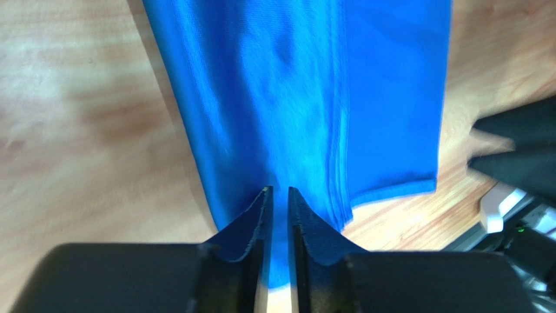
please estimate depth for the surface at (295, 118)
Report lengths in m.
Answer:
0.148
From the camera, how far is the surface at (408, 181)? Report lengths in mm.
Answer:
205
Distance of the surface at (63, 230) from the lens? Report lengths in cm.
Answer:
11.5
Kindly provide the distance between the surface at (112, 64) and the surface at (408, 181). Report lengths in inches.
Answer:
7.6
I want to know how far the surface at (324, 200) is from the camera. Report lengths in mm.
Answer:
181
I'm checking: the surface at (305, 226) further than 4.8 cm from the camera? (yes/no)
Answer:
yes
